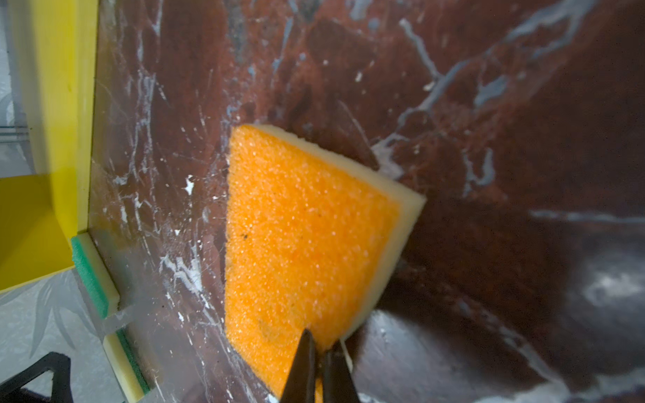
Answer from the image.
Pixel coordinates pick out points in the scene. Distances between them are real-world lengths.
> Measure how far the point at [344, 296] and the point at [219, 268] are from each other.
0.125 m
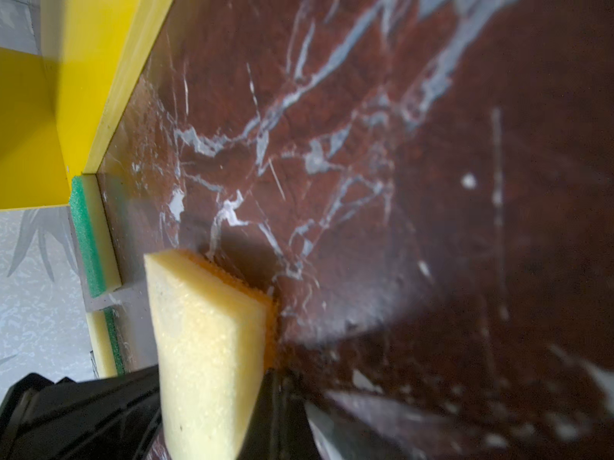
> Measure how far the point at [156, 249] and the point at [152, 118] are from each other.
0.079 m
